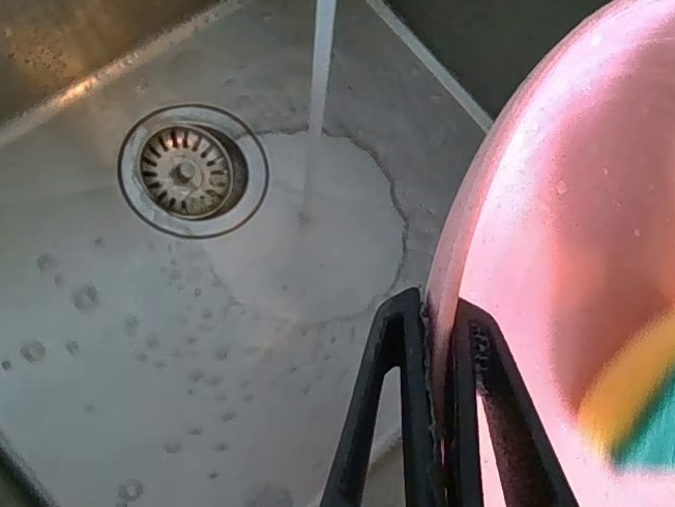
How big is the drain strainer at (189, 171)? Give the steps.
Real size ~ 11.5 cm
Edges: (119, 171), (266, 171)
Size in the image = 266 - 119 = 147 px
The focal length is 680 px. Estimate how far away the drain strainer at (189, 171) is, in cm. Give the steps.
Depth = focal length * real size / size in the image = 680 * 11.5 / 147 = 53.2 cm
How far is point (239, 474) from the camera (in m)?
0.491
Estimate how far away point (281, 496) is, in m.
0.492
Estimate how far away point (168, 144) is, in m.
0.550
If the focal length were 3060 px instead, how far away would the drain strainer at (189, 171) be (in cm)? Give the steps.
Depth = focal length * real size / size in the image = 3060 * 11.5 / 147 = 239.4 cm
